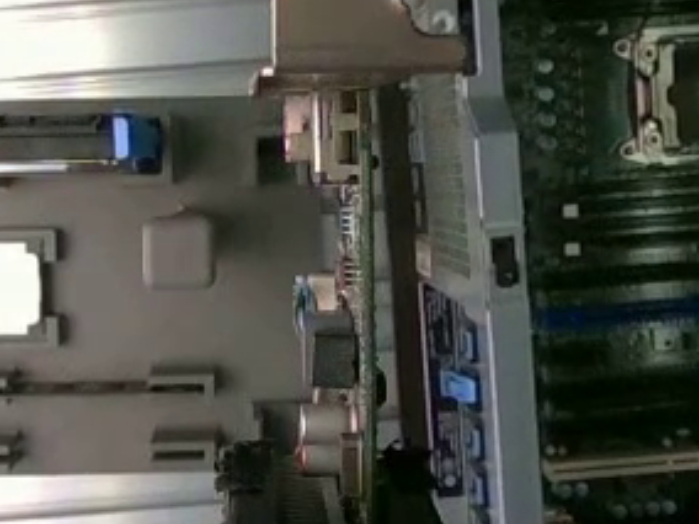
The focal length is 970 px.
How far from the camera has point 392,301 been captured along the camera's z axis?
0.54 metres

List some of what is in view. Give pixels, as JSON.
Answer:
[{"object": "gpu", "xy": [365, 257]}]

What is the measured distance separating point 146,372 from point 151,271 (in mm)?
156

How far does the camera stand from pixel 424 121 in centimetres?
48.4

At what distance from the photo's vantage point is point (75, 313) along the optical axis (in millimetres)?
529

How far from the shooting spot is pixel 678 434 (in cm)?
55.1

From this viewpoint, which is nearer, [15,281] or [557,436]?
[15,281]

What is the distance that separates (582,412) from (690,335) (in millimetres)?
73

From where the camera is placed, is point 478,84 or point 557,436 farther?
point 557,436

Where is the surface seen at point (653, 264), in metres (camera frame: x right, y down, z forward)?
(0.164, 0.001, 0.542)

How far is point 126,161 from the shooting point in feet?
1.30

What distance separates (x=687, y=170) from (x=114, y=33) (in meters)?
0.32

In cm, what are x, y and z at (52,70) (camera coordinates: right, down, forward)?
(-16.5, -10.7, 52.4)

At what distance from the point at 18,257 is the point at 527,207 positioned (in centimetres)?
27.6

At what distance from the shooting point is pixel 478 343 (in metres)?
0.41

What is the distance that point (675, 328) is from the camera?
548 millimetres

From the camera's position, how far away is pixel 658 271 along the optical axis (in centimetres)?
54.3
